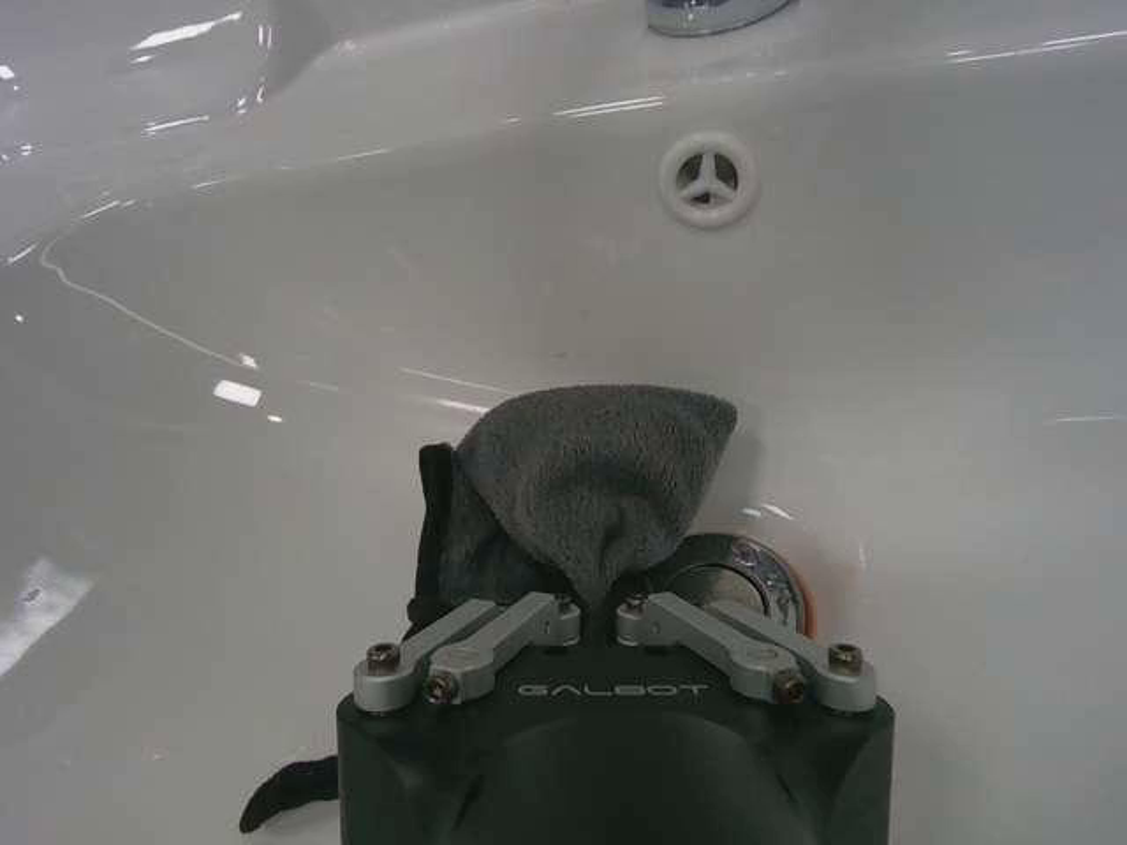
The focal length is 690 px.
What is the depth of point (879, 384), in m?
0.213
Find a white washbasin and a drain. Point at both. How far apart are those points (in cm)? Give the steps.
White washbasin: pixel (275, 294), depth ≈ 26.1 cm
Drain: pixel (710, 183), depth ≈ 19.6 cm
Difference across the image ≈ 15.3 cm
Depth difference = 26.1 - 19.6 = 6.5 cm
Straight-line distance = √(difference across the image² + depth difference²) = √(15.3² + 6.5²) = 16.6 cm
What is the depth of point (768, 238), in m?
0.201
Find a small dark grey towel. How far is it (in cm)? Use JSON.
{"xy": [576, 483], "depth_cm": 17.4}
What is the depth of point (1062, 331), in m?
0.190
